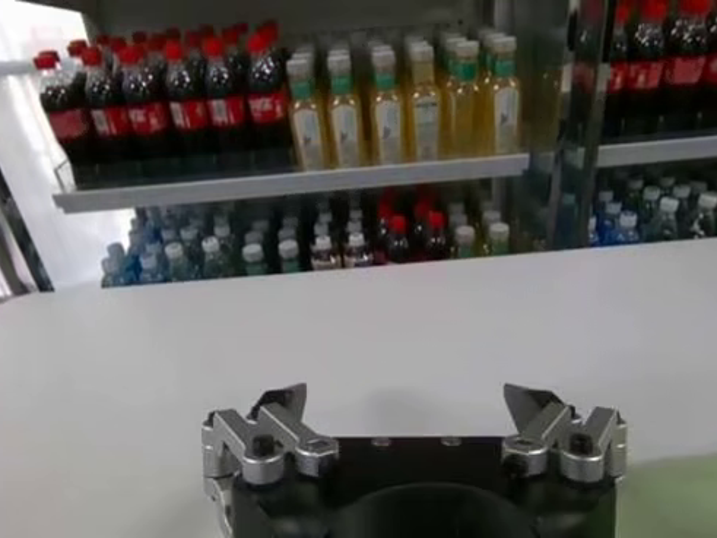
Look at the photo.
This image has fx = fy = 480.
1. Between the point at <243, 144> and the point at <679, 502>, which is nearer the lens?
the point at <679, 502>
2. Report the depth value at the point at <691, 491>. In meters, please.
about 0.205 m
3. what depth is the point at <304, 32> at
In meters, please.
about 1.118 m
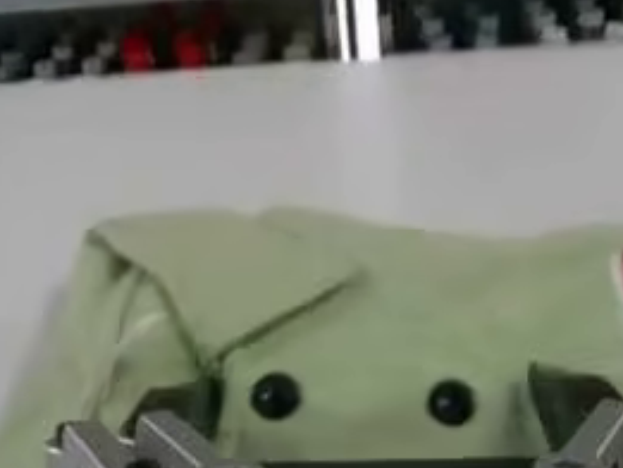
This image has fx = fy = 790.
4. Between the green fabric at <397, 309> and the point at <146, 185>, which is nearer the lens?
the green fabric at <397, 309>
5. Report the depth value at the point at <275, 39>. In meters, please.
about 1.181 m
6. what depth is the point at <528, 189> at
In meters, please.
about 0.349 m
